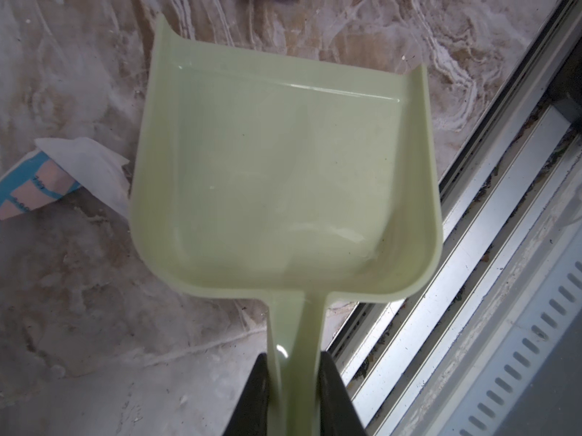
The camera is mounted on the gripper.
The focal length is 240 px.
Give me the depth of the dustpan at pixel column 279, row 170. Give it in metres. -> roughly 0.124 metres
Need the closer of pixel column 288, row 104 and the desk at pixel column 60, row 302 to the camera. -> pixel column 288, row 104
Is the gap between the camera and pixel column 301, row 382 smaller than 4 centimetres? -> no
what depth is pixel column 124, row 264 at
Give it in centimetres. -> roughly 15.1 centimetres
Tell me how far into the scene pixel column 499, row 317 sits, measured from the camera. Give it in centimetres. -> roughly 17.3 centimetres
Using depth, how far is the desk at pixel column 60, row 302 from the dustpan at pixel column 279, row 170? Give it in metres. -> roughly 0.154 metres
